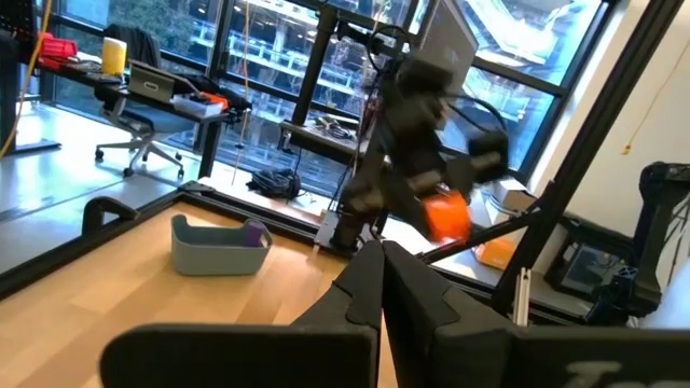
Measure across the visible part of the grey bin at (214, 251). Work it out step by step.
Actual span ~ 15.5 cm
Edges: (173, 245), (271, 245)
Apparent span = 271 - 173 = 98 px
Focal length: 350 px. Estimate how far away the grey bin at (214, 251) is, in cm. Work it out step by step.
Distance from the camera = focal length * actual span / apparent span = 350 * 15.5 / 98 = 55.4 cm
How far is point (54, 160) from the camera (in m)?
2.524
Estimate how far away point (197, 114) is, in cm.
188.2
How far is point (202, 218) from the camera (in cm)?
70.5
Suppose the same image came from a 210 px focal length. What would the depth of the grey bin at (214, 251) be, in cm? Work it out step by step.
Distance from the camera = focal length * actual span / apparent span = 210 * 15.5 / 98 = 33.2 cm
